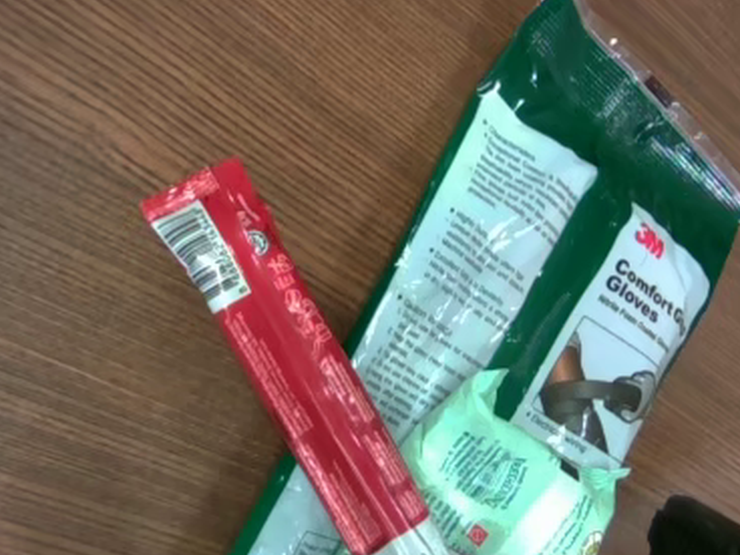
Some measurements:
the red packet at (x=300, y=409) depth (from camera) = 19 cm
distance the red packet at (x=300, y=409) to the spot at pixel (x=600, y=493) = 11 cm
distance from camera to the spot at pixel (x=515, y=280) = 23 cm
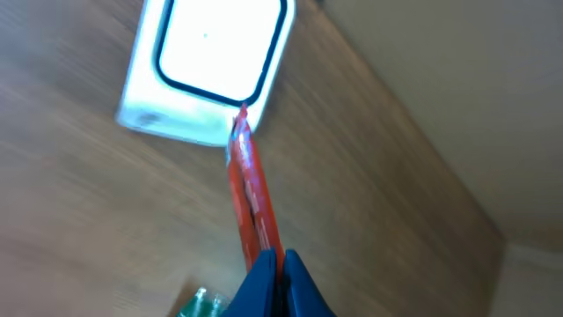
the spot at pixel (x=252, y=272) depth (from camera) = 7 cm
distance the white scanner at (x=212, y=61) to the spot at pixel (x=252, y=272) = 14 cm
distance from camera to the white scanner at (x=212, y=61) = 18 cm
